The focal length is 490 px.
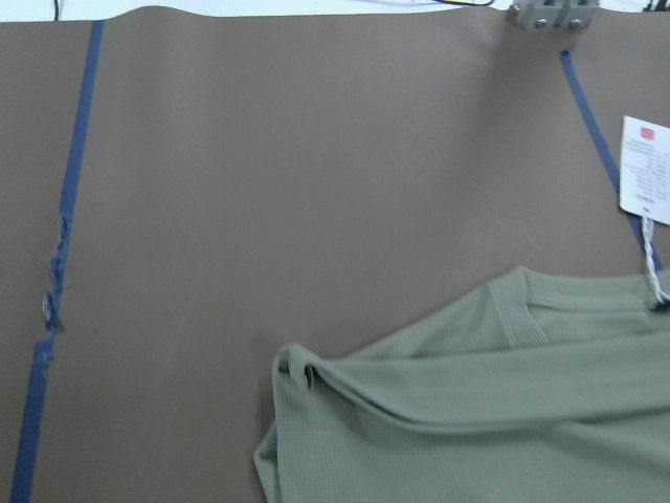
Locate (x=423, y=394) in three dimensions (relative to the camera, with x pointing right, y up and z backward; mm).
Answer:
(53, -85, -294)

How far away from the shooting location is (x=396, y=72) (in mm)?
423

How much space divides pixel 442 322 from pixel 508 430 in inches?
2.91

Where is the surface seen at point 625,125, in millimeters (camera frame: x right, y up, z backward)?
(243, 108, -407)

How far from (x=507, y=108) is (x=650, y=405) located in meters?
0.248

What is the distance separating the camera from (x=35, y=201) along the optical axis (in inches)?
13.53

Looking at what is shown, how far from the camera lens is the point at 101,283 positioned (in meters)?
0.318

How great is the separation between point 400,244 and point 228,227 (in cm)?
12.1

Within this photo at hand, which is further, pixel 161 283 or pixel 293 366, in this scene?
pixel 161 283

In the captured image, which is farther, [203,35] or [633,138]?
[203,35]

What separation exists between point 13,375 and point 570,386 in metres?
0.337

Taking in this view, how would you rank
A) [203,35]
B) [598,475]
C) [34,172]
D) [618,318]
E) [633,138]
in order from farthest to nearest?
[203,35] → [633,138] → [34,172] → [618,318] → [598,475]

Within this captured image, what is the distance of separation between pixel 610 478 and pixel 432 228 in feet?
0.609

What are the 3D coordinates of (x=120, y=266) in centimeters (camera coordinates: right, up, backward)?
(-14.3, -0.8, -32.4)

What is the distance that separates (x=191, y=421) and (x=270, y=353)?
0.059 metres

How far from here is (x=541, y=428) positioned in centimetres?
28.9

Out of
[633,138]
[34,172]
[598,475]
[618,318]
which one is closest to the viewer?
[598,475]

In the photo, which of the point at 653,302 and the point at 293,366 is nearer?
the point at 293,366

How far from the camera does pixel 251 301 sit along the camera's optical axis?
317 mm

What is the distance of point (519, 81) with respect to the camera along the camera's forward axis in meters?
0.426

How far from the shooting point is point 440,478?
0.273m

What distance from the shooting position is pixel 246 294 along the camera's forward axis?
31.9 centimetres

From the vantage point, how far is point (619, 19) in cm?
47.3
